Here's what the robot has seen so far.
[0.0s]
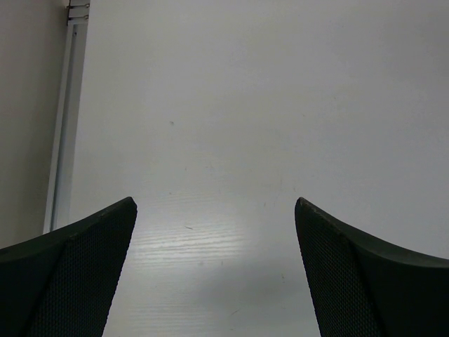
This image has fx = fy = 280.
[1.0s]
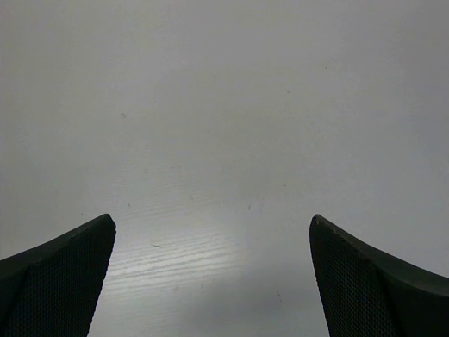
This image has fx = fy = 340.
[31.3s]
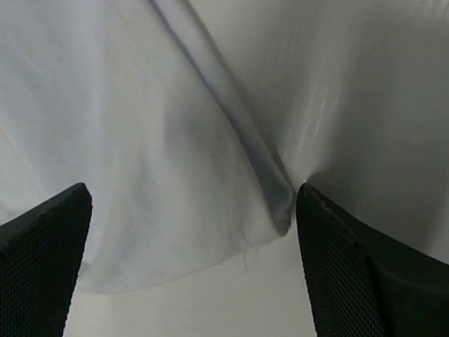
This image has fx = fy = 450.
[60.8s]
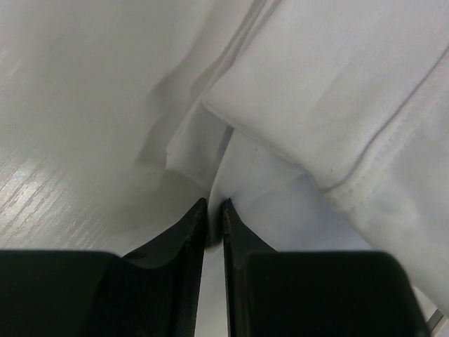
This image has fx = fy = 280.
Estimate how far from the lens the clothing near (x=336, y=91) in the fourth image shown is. Around 5.4 in.
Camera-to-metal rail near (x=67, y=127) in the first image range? Around 17.9 in.
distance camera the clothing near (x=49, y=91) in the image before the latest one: Around 8.0 in.
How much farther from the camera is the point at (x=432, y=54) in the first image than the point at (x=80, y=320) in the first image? Around 15.7 in.
